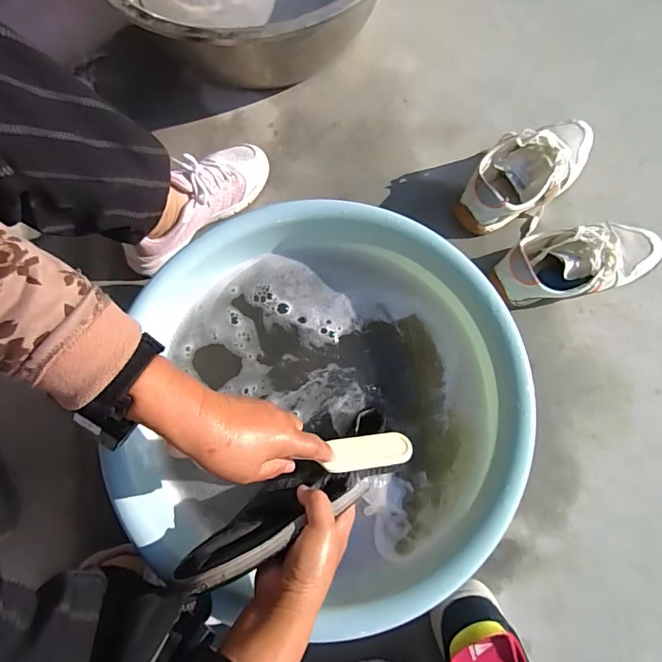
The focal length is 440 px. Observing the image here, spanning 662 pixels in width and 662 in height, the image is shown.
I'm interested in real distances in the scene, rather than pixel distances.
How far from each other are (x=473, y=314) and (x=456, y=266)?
0.06 meters

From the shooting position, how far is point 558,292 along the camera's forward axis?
580 mm

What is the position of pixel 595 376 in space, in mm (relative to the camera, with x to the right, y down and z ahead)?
(366, 64, 609)

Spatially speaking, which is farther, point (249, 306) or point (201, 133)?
point (201, 133)

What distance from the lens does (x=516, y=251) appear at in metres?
0.59

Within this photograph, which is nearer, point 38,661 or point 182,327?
point 38,661

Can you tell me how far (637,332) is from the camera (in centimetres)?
62.1

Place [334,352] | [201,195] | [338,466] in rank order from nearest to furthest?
[338,466], [334,352], [201,195]

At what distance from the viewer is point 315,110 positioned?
0.73 metres

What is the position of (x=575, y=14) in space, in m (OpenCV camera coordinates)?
(0.416, -0.540, 0.750)

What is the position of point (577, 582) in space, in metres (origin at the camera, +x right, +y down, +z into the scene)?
(0.307, 0.313, 0.546)

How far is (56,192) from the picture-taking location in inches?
16.91

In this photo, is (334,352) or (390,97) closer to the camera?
(334,352)

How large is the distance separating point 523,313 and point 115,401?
0.54 meters

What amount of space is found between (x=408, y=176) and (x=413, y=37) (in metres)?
0.27

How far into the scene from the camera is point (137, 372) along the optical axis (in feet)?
1.04

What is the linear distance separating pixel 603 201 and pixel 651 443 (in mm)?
362

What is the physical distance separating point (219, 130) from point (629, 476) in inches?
30.96

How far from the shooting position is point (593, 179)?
0.68m

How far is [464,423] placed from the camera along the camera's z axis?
494 millimetres

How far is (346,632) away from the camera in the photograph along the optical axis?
0.40 m

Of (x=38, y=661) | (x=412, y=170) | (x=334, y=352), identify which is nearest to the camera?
(x=38, y=661)

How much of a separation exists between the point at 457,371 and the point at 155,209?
420 millimetres
